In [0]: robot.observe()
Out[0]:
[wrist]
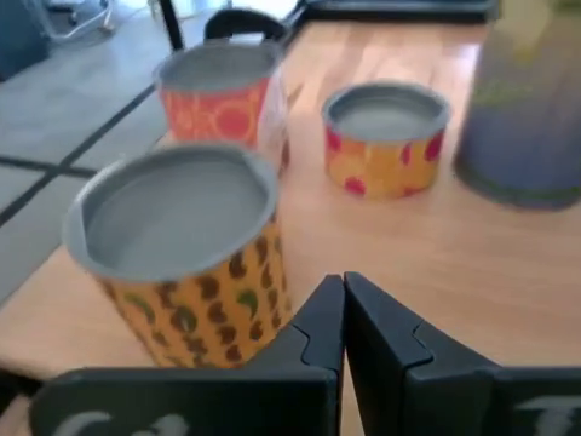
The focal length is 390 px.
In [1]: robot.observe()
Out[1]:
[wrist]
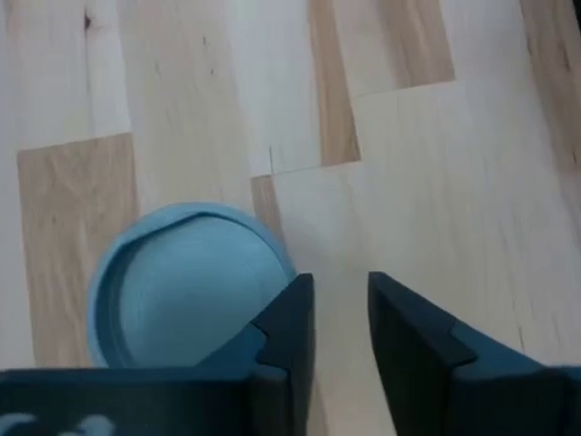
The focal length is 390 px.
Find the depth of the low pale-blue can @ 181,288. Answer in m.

Measured from the camera, the low pale-blue can @ 181,288 is 0.120 m away.

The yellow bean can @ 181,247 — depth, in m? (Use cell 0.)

From where the picture was taken, the yellow bean can @ 181,247 is about 0.122 m away.

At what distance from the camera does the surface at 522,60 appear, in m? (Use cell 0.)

Seen from the camera, the surface at 522,60 lies at a depth of 0.145 m.

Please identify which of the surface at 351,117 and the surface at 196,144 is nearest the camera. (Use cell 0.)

The nearer to the camera, of the surface at 351,117 and the surface at 196,144, is the surface at 196,144.

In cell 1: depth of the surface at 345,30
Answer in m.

The camera depth at the surface at 345,30 is 0.148 m.

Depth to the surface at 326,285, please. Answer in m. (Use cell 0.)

The surface at 326,285 sits 0.096 m from the camera.

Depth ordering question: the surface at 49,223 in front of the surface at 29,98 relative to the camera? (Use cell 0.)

yes

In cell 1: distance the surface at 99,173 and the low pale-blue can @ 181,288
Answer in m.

As the crow flies, the surface at 99,173 to the low pale-blue can @ 181,288 is 0.060 m.

